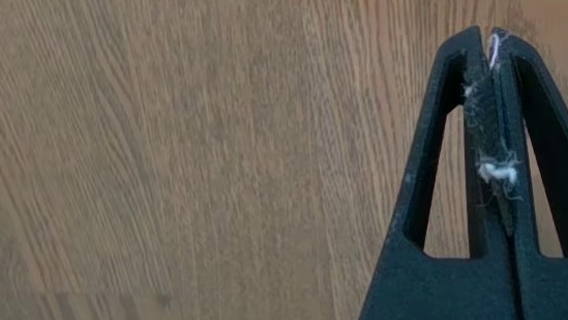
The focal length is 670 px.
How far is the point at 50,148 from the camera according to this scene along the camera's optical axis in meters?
0.555

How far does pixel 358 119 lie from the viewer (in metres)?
0.480

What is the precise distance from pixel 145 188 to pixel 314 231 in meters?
0.132

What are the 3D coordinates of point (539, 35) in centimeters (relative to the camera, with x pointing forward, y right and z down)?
(41.9, 16.8, -8.1)

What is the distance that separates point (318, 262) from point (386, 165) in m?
0.107

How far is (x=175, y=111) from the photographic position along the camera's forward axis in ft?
1.681

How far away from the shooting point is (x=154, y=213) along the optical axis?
1.850ft

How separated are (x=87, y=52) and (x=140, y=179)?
105 millimetres

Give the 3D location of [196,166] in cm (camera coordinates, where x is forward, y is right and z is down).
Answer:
(53.3, -6.2, 0.4)

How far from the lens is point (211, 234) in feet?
1.844

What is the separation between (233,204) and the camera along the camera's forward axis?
54.2 centimetres

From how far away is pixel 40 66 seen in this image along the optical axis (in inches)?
20.48

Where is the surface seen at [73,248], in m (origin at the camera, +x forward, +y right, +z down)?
(0.601, -0.163, 0.069)

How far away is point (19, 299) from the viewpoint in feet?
2.116

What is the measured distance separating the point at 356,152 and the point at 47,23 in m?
0.231

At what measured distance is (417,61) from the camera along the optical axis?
0.449 meters

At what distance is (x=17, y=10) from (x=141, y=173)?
0.469 ft

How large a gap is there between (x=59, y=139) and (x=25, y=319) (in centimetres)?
19.2
